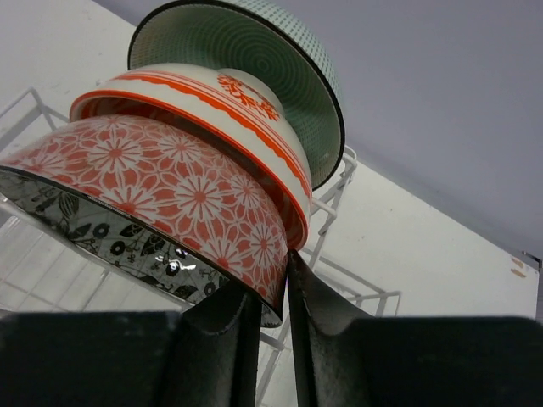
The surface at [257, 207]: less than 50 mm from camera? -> no
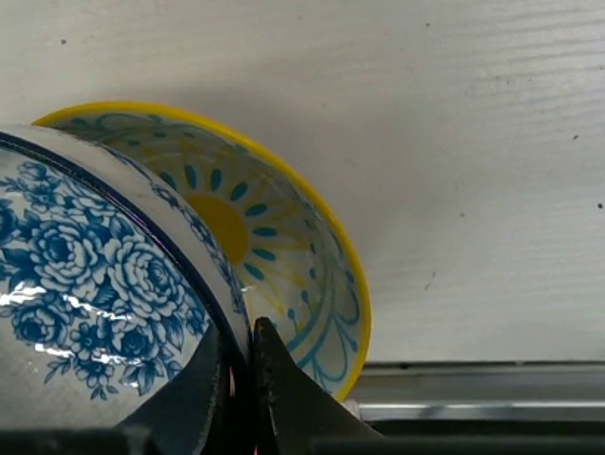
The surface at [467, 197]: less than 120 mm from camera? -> no
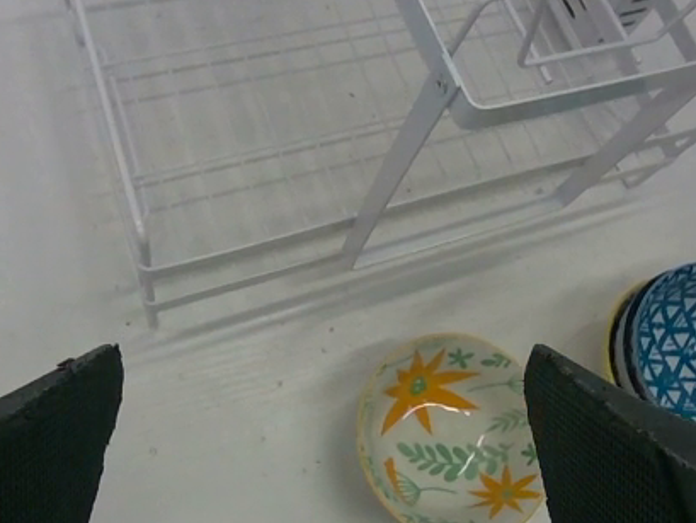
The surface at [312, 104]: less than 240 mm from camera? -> no
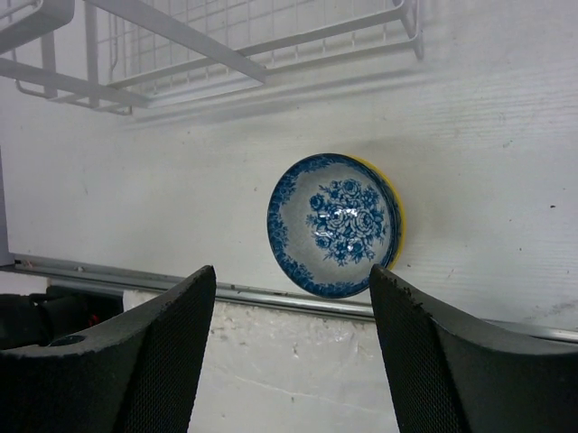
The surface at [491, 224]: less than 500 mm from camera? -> yes
